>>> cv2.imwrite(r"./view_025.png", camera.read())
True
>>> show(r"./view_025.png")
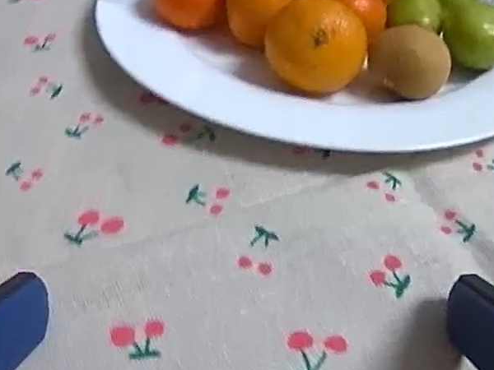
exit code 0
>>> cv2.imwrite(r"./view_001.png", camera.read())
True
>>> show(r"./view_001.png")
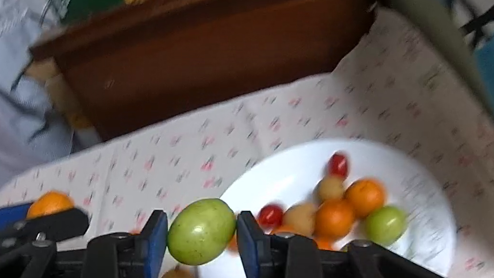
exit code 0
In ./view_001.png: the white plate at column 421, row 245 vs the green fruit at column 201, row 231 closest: The green fruit
